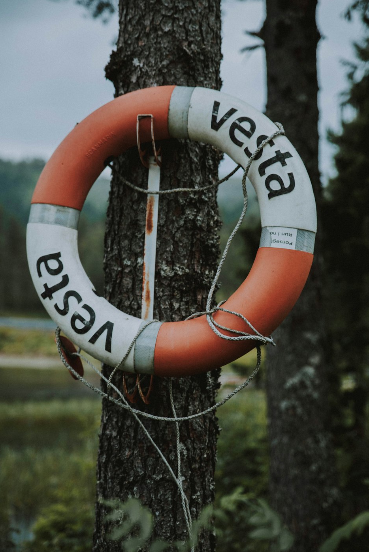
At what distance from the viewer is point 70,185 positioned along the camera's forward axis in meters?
1.47

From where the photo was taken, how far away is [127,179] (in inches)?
60.8

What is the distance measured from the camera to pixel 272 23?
290 cm

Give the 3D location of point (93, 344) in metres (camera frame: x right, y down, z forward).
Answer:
(-0.28, 0.21, 1.36)

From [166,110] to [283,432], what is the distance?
6.97 ft

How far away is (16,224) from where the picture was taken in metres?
31.1

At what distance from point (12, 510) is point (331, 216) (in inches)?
148

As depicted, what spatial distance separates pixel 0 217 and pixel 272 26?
100.0 feet

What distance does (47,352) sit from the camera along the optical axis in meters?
20.1

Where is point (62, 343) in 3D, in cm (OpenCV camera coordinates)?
(-41, 23, 147)

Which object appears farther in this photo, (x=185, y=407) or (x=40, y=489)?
(x=40, y=489)

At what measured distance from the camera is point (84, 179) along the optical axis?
1.49 m

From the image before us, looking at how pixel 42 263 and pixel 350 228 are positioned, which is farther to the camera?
pixel 350 228

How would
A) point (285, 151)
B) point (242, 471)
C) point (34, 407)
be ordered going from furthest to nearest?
1. point (34, 407)
2. point (242, 471)
3. point (285, 151)

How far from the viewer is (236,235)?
4.70 m

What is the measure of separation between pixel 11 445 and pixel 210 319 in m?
5.56

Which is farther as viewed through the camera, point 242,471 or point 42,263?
point 242,471

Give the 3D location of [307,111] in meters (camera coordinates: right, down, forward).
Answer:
(0.79, -1.06, 2.81)

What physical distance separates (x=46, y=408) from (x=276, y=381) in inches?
248

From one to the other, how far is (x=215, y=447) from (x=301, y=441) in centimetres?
135

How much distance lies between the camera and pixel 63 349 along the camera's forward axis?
1.48m

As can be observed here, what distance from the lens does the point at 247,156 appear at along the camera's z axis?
4.51 ft

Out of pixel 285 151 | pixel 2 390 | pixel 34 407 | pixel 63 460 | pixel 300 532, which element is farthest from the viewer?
pixel 2 390
